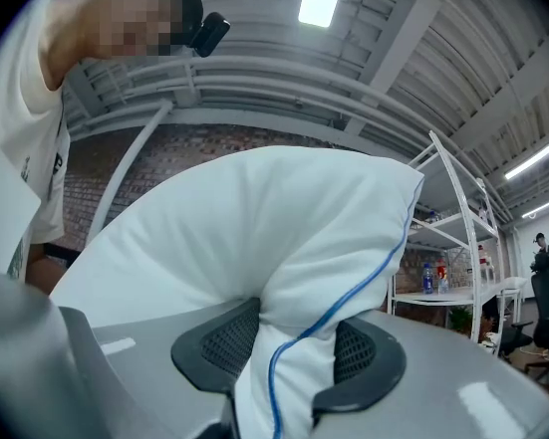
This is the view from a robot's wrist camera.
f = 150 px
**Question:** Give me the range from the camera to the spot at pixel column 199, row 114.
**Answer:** 53.0 inches.

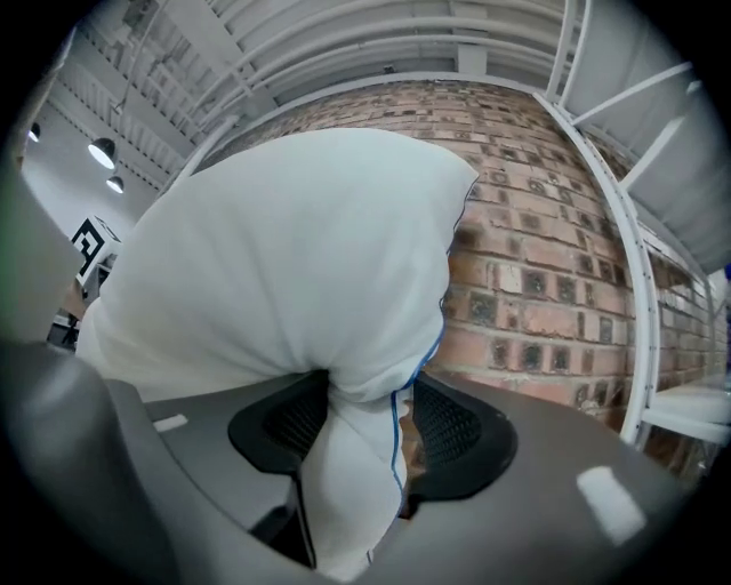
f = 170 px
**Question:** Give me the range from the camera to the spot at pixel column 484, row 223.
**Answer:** 10.7 inches.

